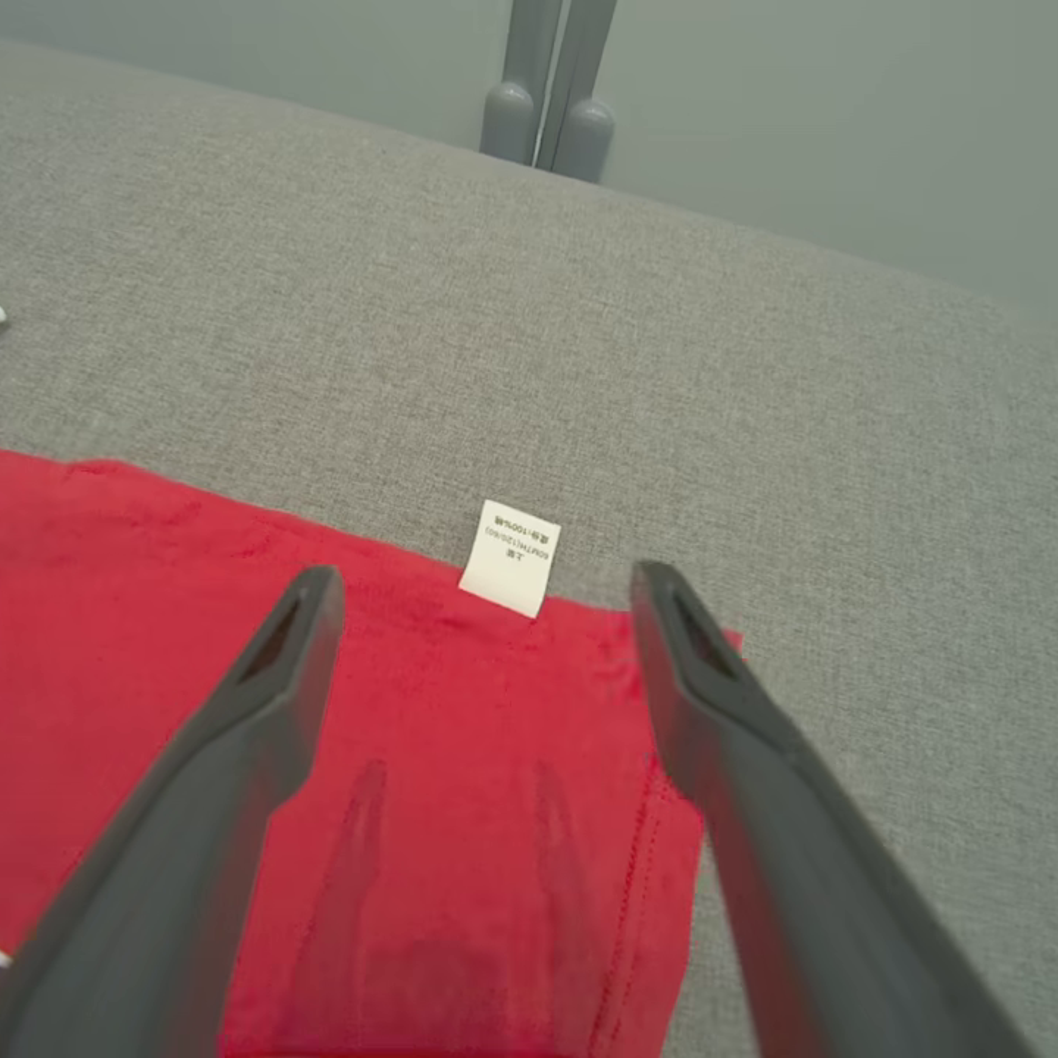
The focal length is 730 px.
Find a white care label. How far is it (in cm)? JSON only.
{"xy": [515, 545], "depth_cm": 22.3}
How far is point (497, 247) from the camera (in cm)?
30.6
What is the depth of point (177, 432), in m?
0.241
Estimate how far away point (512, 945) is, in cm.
18.2
